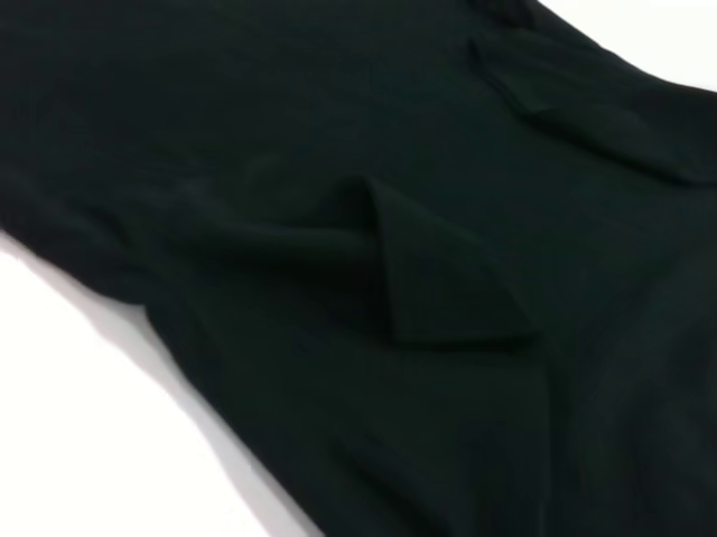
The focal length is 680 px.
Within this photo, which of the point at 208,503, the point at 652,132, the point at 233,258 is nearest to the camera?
the point at 208,503

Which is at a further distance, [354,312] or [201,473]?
[354,312]

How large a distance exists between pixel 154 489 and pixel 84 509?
0.069 ft

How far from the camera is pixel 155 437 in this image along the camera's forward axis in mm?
236

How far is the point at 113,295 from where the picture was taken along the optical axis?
0.914ft

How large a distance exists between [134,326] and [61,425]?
50mm

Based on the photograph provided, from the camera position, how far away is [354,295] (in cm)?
30.2

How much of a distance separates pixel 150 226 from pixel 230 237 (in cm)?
3.6

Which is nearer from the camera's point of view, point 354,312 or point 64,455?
point 64,455

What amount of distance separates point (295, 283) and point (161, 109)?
0.493 feet

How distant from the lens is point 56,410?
23.8 cm

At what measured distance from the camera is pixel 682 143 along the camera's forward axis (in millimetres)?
424

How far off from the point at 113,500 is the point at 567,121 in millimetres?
335

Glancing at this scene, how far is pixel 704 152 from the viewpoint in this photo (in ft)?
1.38

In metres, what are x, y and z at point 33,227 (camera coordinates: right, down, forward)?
(-0.137, -0.019, 0.297)

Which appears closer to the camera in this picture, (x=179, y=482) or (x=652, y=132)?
(x=179, y=482)

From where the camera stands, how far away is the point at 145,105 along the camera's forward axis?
15.01 inches

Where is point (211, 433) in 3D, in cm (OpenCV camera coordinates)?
(-4.9, 5.7, 24.1)

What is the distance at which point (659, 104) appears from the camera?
44.3cm

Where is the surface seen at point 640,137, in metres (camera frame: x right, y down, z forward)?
(0.176, -0.083, 0.421)

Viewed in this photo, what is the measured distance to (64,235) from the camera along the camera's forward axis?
0.968 feet

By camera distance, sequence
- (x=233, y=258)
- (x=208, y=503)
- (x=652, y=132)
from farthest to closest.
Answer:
1. (x=652, y=132)
2. (x=233, y=258)
3. (x=208, y=503)
